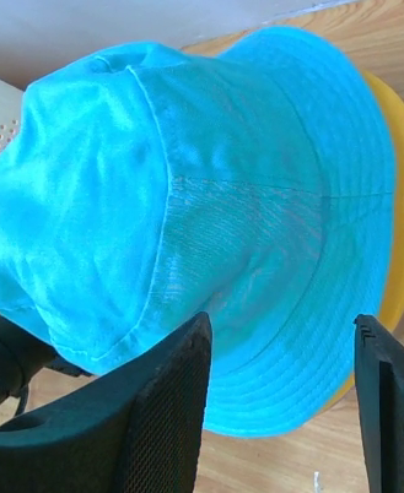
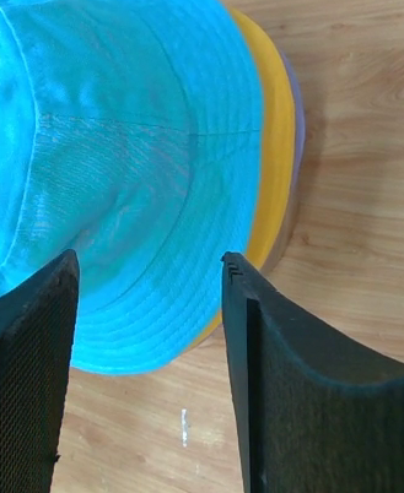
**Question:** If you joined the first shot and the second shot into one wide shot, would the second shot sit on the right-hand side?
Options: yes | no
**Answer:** yes

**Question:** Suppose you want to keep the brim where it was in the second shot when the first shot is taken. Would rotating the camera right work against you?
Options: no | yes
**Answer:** no

